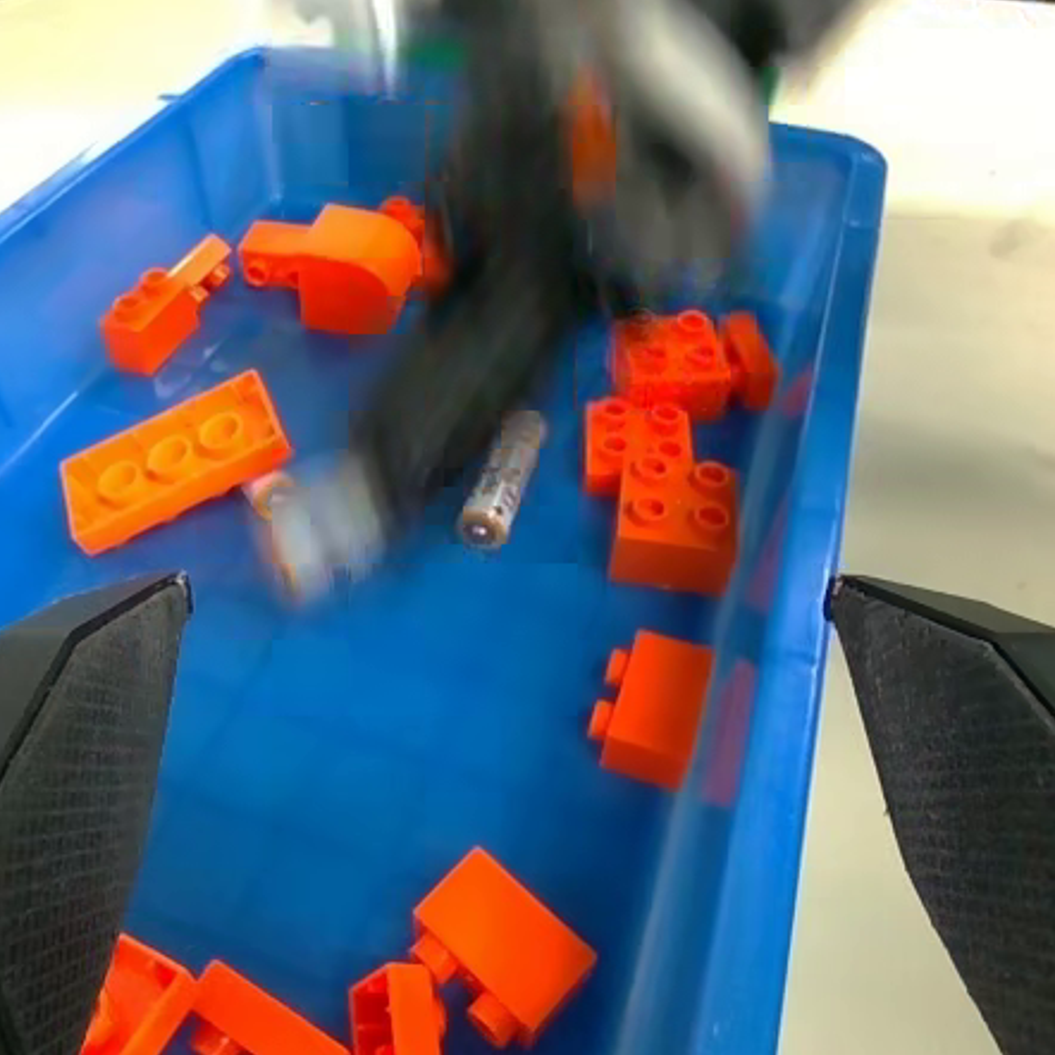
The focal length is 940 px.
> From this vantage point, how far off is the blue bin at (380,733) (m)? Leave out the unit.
0.219
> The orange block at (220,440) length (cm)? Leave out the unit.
6.1
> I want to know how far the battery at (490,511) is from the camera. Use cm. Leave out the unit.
23.9
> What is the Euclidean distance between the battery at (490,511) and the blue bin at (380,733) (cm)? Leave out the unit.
6.2
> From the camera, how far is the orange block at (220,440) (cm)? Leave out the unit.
25.6
